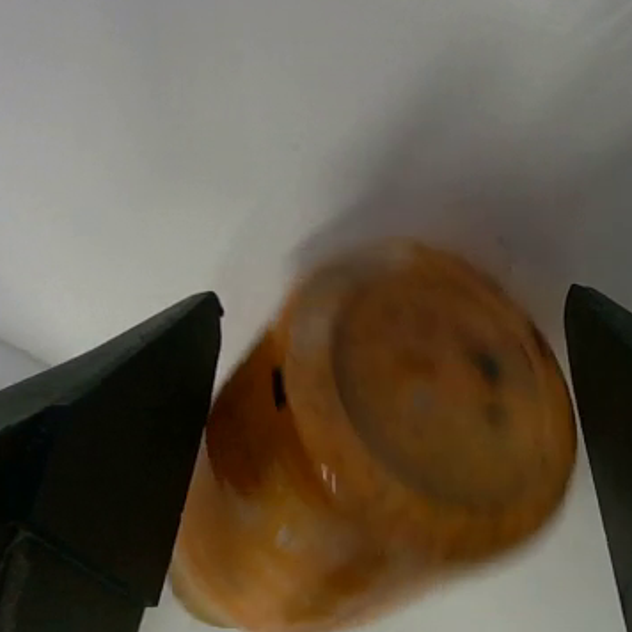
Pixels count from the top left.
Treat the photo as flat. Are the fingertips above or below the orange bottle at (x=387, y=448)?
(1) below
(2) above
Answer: (2)
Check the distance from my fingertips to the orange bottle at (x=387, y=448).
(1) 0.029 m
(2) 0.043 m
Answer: (2)
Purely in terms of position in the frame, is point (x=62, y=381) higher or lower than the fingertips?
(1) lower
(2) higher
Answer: (1)
